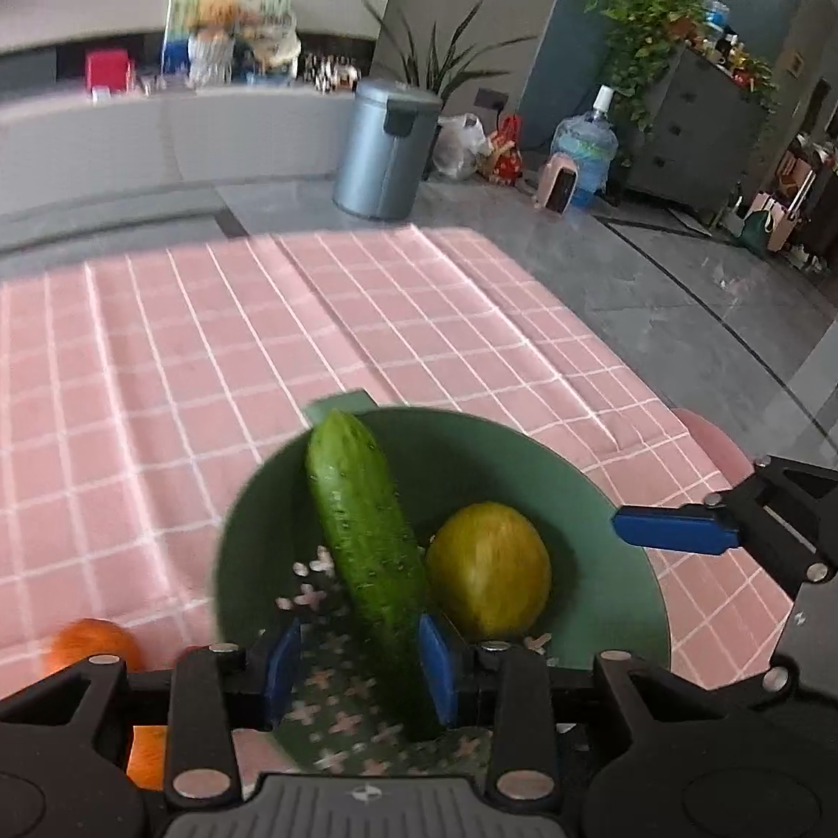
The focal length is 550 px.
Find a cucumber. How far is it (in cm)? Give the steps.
Position in the image: (369, 534)
Edge pixels: (345, 586), (423, 560)
Size in pixels = √((423 - 345)² + (586 - 560)²) = 82 px
Physical size ≈ 3.3 cm
Distance from the camera = focal length · physical size / size in pixels = 550 · 3.3 / 82 = 22.1 cm
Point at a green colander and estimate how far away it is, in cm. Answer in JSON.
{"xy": [451, 461], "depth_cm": 27.6}
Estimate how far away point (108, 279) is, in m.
0.401
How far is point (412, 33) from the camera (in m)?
1.400
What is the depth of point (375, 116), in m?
1.195
